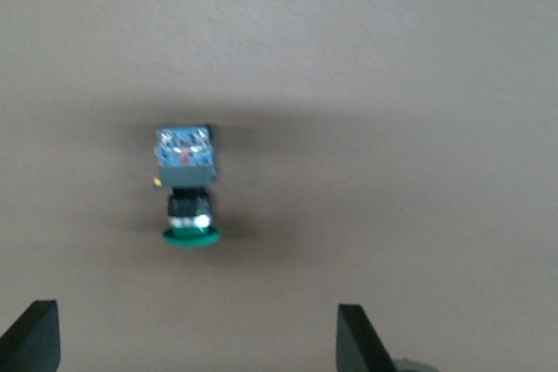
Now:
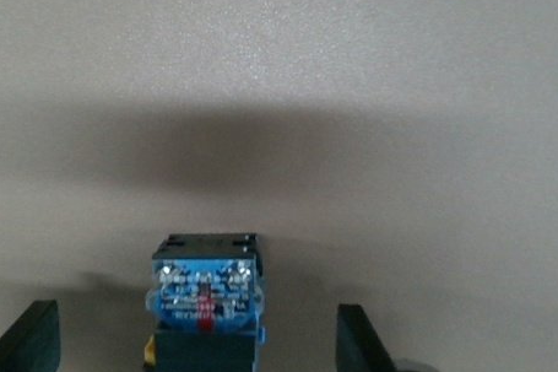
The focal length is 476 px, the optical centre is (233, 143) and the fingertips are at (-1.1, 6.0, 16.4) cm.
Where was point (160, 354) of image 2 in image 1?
[162, 174]
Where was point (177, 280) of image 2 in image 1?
[169, 140]
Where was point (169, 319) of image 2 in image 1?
[166, 160]
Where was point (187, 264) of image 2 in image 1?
[174, 132]
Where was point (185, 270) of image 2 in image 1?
[174, 135]
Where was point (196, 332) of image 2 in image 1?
[180, 165]
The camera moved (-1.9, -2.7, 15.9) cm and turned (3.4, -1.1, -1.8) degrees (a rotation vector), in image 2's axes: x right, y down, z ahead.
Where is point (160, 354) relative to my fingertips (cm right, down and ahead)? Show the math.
In image 1: (162, 174)
Lens distortion: small
With the camera's turn undone = (162, 174) rotated by (-3.4, 1.1, 1.8) degrees = (170, 200)
Parallax in y = 200 - 354 = -154 px
Pixels from centre = 200 - 143 = 57 px
Depth = (focal length * move down - pixels from centre * move ahead) / parallax = (476 * (-2.7) - 57 * 15.9) / (-154) = (-1285.2 - 906.3) / (-154) = -2191.5 / (-154) = 14.2 cm
Right of the camera = (x - centre x) * depth / focal length = (160 - 233) * 14.2 / 476 = -2.2 cm
Down from the camera = (y - centre y) * depth / focal length = (354 - 143) * 14.2 / 476 = 6.3 cm
Offset = (right, down, depth) - fingertips = (-2.2, 6.3, 14.2) - (-1.1, 6.0, 16.4) = (-1.1, 0.3, -2.2) cm
Is that point where the fingertips would close? yes
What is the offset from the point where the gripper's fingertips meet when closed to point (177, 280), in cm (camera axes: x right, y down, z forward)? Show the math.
In image 1: (169, 140)
Lens distortion: small
With the camera's turn undone = (169, 140) rotated by (-3.4, 1.1, 1.8) degrees = (178, 166)
Parallax in y = 166 - 280 = -114 px
Pixels from centre = 166 - 143 = 23 px
Depth = (focal length * move down - pixels from centre * move ahead) / parallax = (476 * (-2.7) - 23 * 15.9) / (-114) = (-1285.2 - 365.7) / (-114) = -1650.9 / (-114) = 14.5 cm
Right of the camera = (x - centre x) * depth / focal length = (177 - 233) * 14.5 / 476 = -1.7 cm
Down from the camera = (y - centre y) * depth / focal length = (280 - 143) * 14.5 / 476 = 4.2 cm
Offset = (right, down, depth) - fingertips = (-1.7, 4.2, 14.5) - (-1.1, 6.0, 16.4) = (-0.6, -1.8, -1.9) cm
Is that point where the fingertips would close? no
